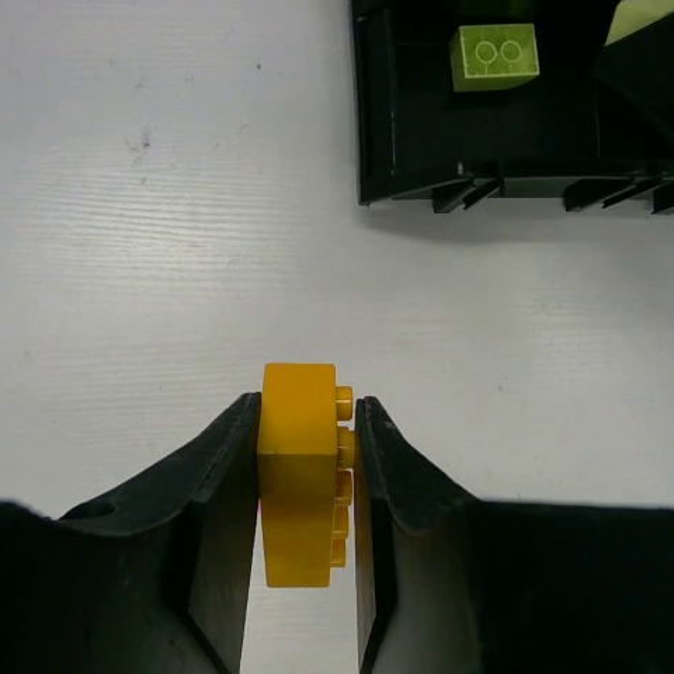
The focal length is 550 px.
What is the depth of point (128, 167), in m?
0.321
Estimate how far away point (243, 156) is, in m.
0.330
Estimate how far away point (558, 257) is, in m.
0.354
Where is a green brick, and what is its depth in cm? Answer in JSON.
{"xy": [493, 56], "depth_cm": 32.6}
